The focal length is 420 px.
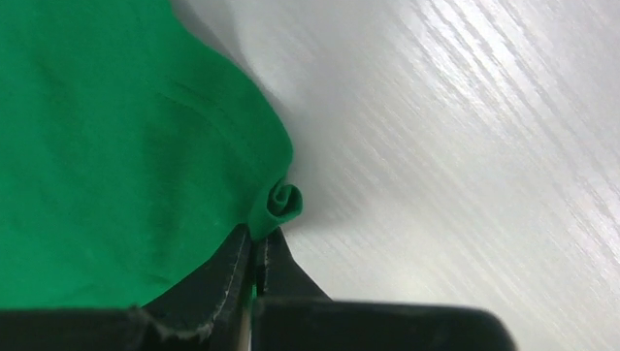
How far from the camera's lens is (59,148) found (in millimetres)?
145

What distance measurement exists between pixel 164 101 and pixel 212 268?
0.064 metres

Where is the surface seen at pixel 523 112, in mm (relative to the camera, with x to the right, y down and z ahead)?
(61, -18, 126)

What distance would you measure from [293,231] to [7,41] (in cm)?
11.7

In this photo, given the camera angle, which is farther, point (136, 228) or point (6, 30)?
point (136, 228)

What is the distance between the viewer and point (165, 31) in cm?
12.3

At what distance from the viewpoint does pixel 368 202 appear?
0.143m

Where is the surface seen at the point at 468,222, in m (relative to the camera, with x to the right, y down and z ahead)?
(0.052, 0.016, 0.143)

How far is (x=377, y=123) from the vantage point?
13.1cm

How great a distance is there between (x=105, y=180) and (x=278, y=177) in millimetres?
67

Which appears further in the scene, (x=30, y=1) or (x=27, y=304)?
(x=27, y=304)

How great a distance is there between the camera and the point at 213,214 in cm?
15.0

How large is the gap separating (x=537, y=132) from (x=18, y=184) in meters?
0.184

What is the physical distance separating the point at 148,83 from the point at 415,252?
108 mm

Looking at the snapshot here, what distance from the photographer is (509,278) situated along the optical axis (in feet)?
0.495

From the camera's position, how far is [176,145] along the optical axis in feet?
0.462

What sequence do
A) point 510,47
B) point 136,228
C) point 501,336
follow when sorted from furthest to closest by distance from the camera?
point 136,228 > point 510,47 > point 501,336

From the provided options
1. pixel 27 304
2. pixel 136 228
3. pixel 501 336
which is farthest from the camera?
pixel 27 304

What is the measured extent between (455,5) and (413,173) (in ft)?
0.164

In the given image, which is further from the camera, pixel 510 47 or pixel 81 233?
pixel 81 233

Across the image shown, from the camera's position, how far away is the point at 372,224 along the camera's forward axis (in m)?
0.147

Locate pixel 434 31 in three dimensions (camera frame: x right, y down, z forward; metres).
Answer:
(0.034, -0.039, 0.118)

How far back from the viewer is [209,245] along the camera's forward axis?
156 mm
